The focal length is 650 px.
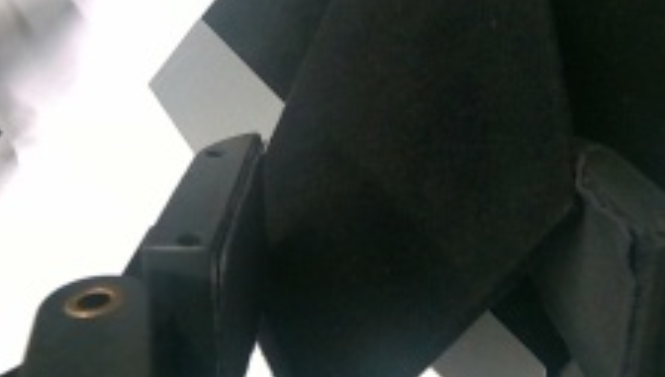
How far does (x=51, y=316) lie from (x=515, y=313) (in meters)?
0.081

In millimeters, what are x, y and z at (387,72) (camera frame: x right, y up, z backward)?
(10, 20, -111)

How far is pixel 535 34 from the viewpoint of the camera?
97 millimetres

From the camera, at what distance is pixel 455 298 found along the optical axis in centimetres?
8.1

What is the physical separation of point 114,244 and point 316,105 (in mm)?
110

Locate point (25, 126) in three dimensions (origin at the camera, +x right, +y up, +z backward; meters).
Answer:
(-0.129, 0.027, -0.272)

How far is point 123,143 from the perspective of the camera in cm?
22.0

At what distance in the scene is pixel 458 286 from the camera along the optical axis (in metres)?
0.081

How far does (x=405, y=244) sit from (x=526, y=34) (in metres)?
0.039

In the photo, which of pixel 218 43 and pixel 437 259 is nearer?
pixel 437 259

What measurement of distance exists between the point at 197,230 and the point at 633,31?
9.4 cm

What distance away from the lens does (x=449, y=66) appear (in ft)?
0.333

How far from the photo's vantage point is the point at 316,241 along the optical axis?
96 mm

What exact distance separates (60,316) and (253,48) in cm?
13.9

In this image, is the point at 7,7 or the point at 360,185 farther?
the point at 7,7

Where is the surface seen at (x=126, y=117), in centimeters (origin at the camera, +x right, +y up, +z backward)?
(-7.2, 2.5, -22.6)

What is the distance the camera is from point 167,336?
2.77 inches

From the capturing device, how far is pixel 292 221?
0.100 meters

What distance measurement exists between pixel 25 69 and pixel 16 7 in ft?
0.197

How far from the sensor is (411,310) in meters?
0.082

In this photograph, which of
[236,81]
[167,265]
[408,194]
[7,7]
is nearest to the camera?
[167,265]

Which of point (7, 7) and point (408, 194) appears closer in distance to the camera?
point (408, 194)

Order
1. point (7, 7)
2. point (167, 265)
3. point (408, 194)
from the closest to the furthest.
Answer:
point (167, 265), point (408, 194), point (7, 7)
